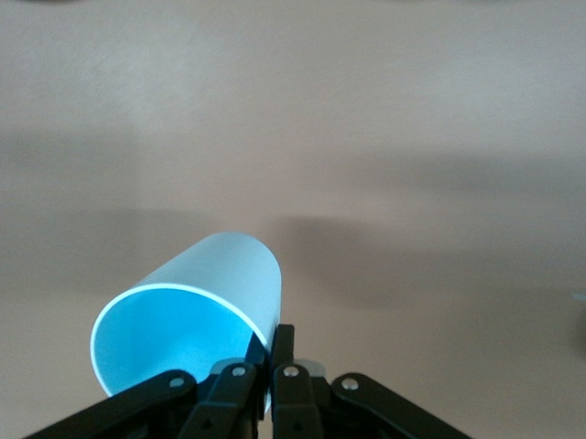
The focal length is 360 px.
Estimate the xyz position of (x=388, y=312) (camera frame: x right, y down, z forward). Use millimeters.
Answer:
(87, 83, 331)

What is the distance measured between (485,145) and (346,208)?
0.403 ft

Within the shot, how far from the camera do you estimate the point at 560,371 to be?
13.60 inches

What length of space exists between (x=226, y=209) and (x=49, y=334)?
0.729 ft

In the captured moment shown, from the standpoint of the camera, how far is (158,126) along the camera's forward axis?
28.7cm

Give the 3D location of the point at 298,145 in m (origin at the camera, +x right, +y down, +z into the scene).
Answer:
(0.002, -0.063, 0.289)

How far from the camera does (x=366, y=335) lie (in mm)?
338

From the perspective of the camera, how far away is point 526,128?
11.05 inches

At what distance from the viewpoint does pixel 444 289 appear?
1.059 ft

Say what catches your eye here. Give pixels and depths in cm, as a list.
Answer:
- light-blue cup (197, 312): 21.0 cm

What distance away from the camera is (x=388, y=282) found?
322 millimetres

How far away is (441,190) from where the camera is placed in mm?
297

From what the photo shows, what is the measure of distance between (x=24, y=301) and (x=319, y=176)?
0.995 feet

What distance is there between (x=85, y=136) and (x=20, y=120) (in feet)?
0.17

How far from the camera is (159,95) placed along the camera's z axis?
0.28 metres

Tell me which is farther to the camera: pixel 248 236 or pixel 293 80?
pixel 293 80

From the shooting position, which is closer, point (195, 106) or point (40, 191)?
point (195, 106)

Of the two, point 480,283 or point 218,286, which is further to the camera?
point 480,283
